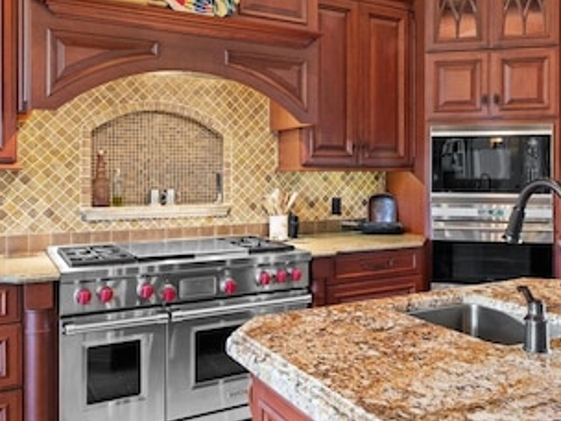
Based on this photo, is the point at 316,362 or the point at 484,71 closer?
the point at 316,362

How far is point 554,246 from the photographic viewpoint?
339 centimetres

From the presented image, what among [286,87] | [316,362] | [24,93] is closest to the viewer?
[316,362]

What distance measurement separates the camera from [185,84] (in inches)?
135

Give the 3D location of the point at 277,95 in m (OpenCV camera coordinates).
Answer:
(-0.01, -0.64, 3.24)

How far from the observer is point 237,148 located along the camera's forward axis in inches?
142

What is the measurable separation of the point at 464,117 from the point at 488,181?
0.42 meters

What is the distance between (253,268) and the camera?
300cm

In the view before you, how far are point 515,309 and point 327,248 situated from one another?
69.0 inches

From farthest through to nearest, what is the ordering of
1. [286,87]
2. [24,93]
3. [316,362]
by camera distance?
[286,87] > [24,93] > [316,362]

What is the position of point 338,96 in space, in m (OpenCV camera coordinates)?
(0.36, -0.69, 3.53)

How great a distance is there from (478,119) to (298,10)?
1.28m

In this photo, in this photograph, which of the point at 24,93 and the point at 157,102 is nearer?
the point at 24,93

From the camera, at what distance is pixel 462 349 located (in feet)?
4.04

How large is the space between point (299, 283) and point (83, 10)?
1.67 m

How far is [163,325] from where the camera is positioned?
2826mm

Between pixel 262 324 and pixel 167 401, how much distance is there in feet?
5.13

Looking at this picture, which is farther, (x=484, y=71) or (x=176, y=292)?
(x=484, y=71)

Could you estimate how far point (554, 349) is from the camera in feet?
4.03

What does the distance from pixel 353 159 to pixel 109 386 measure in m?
1.83

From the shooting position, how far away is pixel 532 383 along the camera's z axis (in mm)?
1044

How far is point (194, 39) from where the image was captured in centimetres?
298

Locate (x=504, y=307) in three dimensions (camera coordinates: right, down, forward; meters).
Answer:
(0.61, 0.26, 1.57)
